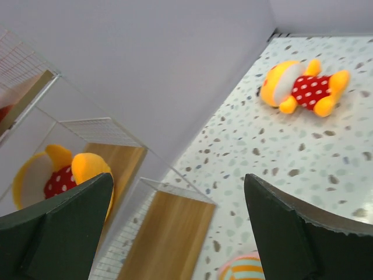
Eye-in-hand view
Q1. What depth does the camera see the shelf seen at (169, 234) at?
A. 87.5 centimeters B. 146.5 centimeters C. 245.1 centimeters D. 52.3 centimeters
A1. D

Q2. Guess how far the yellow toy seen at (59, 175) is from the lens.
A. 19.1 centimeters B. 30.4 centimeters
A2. B

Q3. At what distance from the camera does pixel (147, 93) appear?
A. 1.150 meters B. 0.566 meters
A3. B

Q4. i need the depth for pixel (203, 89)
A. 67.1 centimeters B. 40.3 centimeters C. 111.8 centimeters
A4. A

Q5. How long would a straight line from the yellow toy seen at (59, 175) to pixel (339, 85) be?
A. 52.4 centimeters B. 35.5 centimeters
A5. A

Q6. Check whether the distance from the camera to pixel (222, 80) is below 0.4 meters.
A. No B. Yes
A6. A

